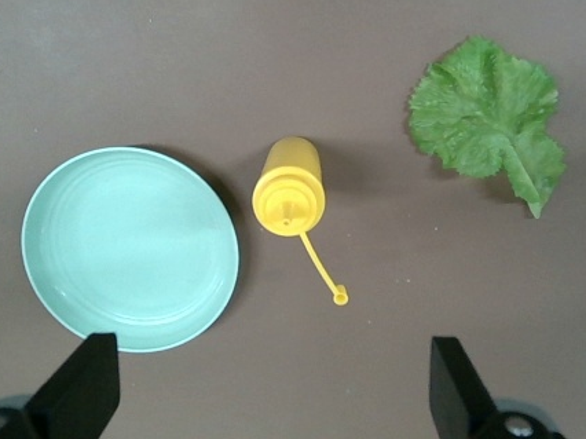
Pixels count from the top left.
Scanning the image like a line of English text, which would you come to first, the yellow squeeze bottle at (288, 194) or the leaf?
the yellow squeeze bottle

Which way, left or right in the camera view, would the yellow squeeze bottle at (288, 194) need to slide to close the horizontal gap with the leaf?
right

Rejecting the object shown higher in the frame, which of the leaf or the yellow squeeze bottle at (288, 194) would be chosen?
the yellow squeeze bottle

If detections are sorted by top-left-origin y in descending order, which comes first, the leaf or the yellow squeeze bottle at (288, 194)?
the yellow squeeze bottle

